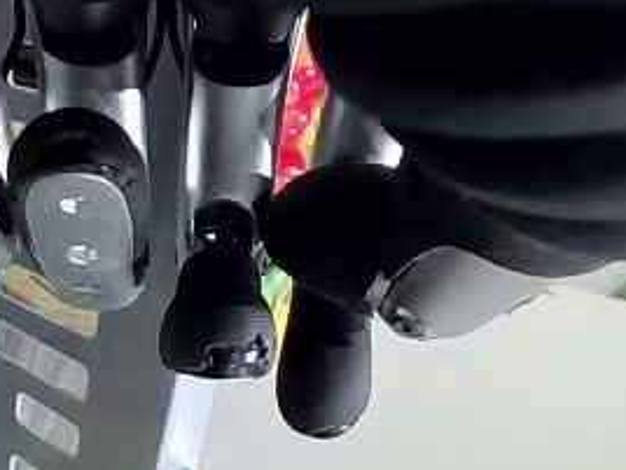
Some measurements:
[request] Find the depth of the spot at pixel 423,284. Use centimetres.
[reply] Somewhere near 9 centimetres.
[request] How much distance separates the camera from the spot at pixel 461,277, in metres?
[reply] Somewhere near 0.09 metres.
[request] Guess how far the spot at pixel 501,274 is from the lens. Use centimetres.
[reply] Looks like 9 centimetres.
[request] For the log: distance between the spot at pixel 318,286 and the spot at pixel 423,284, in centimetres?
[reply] About 2 centimetres.
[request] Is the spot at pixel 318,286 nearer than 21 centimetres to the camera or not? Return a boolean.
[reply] True
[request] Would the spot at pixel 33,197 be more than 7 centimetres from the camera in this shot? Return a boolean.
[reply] True
